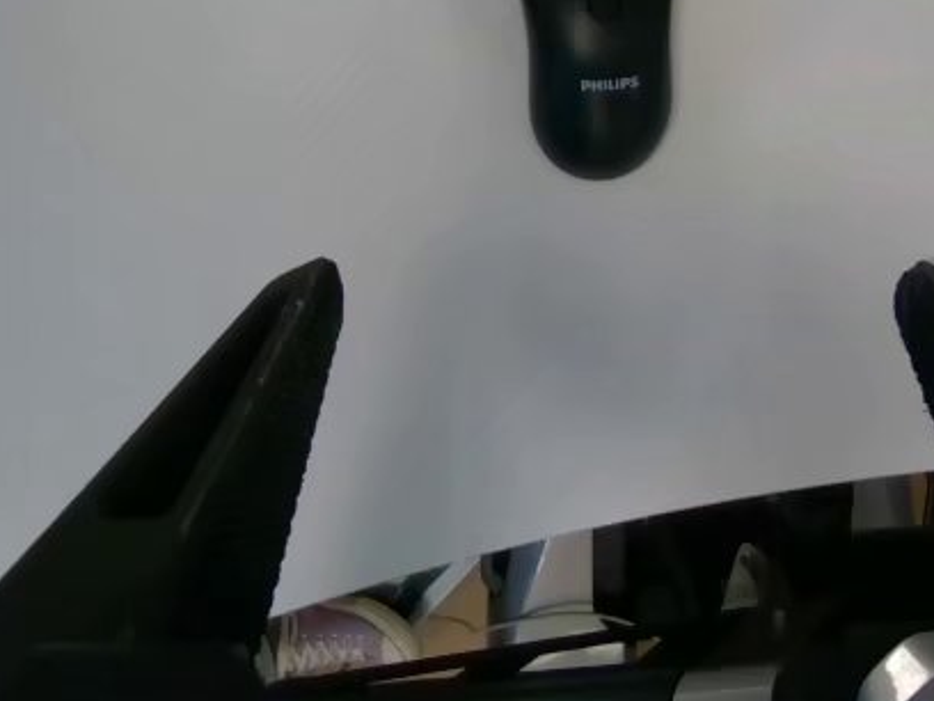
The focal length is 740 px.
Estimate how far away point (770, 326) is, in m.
0.327
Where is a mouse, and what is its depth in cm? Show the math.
Pixel: (594, 40)
Endpoints: (529, 41), (669, 41)
Size in pixels = 669 - 529 = 140 px
Real size ≈ 4.9 cm
Depth = focal length · real size / size in pixels = 740 · 4.9 / 140 = 25.9 cm
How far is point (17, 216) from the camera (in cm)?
28.6
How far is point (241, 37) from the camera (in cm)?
27.6
